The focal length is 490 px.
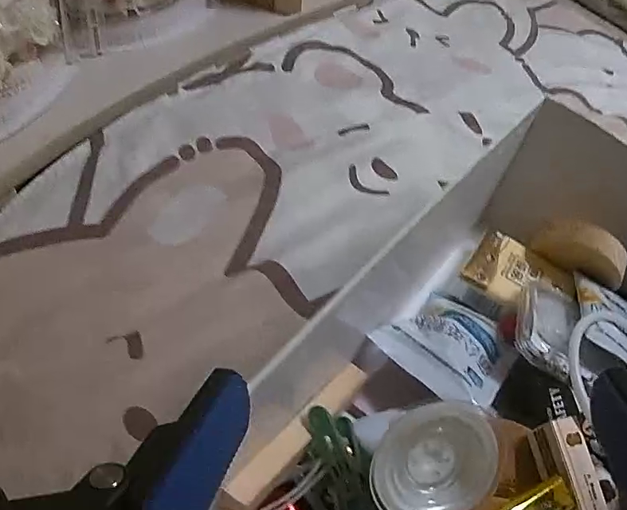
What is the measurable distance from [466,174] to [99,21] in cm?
38.7

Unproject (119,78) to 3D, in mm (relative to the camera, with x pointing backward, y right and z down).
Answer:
(-391, -178, -151)

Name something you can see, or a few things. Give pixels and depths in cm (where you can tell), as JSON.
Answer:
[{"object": "clear suction cup", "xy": [433, 462]}, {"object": "white container", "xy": [589, 167], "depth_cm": 27.1}, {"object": "bed", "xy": [342, 111], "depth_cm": 40.0}]

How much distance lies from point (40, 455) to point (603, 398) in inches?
10.34

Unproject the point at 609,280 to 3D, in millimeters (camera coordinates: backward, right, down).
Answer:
(-270, 186, 17)

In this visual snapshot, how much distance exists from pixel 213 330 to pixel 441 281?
138 millimetres

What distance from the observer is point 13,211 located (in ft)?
1.00

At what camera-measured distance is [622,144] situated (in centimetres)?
24.9

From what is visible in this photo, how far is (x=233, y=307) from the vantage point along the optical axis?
0.28 m

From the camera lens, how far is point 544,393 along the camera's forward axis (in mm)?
222

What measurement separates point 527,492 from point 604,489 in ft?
0.15

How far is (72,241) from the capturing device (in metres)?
0.29

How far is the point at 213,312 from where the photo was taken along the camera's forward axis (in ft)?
0.90

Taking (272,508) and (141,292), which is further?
(141,292)

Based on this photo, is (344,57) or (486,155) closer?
(486,155)

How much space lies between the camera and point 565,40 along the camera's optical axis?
0.58 metres

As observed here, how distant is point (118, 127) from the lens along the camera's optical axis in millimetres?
354

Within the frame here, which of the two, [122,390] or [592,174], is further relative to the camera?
[592,174]
